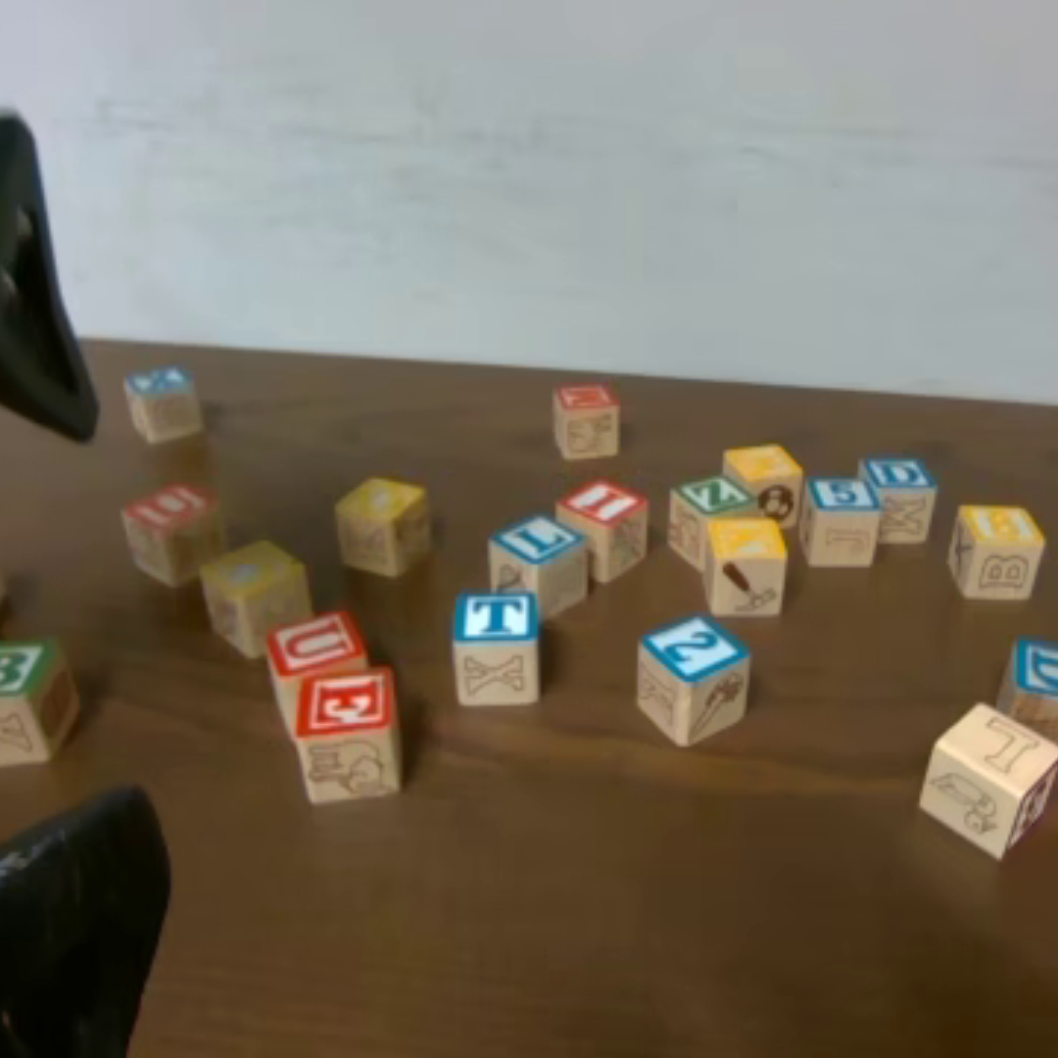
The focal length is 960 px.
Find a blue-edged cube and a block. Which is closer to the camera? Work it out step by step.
Blue-edged cube: at (498, 618), depth ≈ 34.8 cm
Block: at (991, 759), depth ≈ 29.8 cm
Depths: 29.8 < 34.8
Closer to the camera: block
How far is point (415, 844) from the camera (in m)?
0.301
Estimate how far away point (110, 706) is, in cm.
34.9
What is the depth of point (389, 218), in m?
0.591
